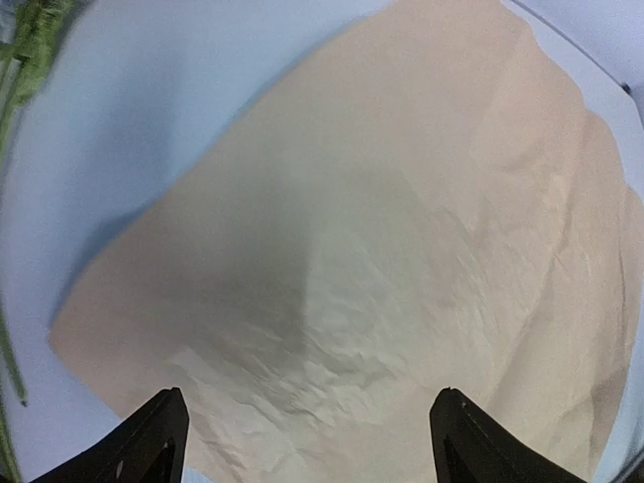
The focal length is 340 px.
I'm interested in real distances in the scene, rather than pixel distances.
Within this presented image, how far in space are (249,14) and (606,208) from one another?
44.9cm

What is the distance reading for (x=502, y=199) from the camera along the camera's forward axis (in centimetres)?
25.3

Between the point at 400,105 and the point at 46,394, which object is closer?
the point at 46,394

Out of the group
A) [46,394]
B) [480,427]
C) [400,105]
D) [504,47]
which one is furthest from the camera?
[504,47]

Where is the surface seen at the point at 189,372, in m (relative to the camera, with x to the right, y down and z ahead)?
(-0.066, 0.073, 0.164)

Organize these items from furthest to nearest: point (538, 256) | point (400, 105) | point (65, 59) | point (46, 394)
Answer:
point (538, 256)
point (400, 105)
point (65, 59)
point (46, 394)

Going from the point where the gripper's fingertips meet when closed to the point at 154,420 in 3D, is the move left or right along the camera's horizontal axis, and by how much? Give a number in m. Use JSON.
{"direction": "left", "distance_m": 0.041}

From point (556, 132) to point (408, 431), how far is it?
0.340 metres

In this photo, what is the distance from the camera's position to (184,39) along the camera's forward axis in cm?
19.0

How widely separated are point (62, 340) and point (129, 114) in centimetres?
13.3

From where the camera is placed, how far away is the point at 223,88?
19.3 cm

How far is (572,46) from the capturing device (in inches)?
15.16

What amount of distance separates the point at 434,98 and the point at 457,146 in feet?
0.140

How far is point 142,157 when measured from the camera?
0.172 meters

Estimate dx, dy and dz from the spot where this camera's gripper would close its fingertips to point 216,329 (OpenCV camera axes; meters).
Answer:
(-0.051, -0.002, 0.078)

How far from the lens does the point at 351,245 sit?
203 mm

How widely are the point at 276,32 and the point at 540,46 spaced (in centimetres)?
36.6

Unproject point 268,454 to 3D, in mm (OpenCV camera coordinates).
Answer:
(-26, 125, 168)

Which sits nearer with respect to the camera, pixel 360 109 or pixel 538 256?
pixel 360 109

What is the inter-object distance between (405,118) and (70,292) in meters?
0.241

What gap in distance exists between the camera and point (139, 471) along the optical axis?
0.063m

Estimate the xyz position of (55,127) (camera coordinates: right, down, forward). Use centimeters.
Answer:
(-15.3, -6.4, 15.7)

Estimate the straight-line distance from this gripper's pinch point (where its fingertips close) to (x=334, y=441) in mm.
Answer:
114

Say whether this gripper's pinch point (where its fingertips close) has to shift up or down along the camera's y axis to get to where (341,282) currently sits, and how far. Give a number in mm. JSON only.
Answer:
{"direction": "up", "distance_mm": 25}

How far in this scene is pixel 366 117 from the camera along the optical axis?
0.725 feet

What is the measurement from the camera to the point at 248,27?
0.674 ft

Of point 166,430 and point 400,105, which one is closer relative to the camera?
point 166,430
